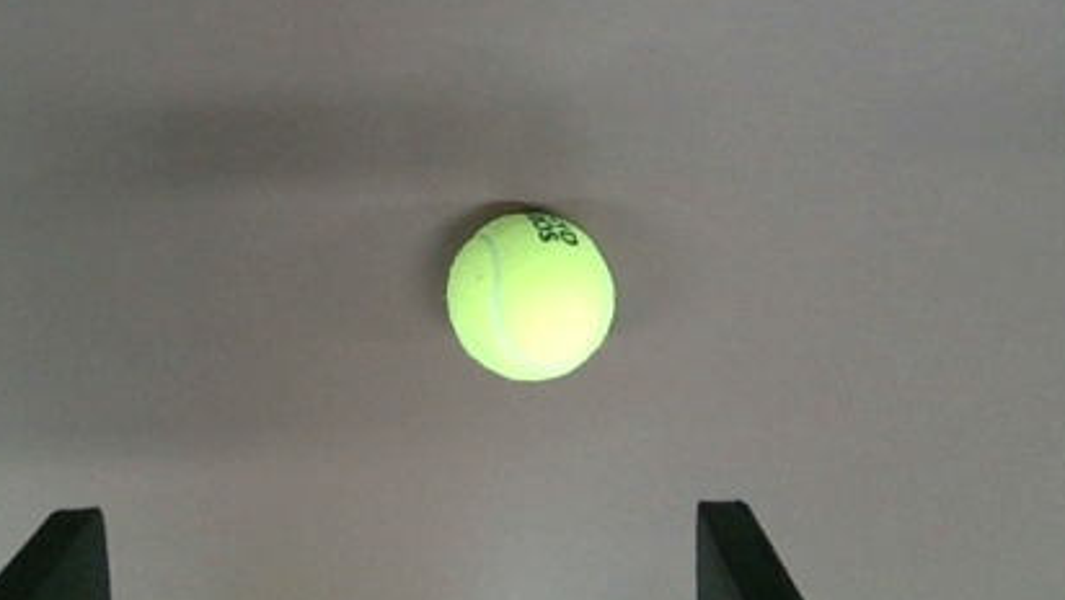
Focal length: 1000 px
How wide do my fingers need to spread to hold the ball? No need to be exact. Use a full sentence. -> The ball measures 7 centimetres across.
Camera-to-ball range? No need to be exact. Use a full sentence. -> Along the camera's viewing axis, the ball is 38 centimetres out.
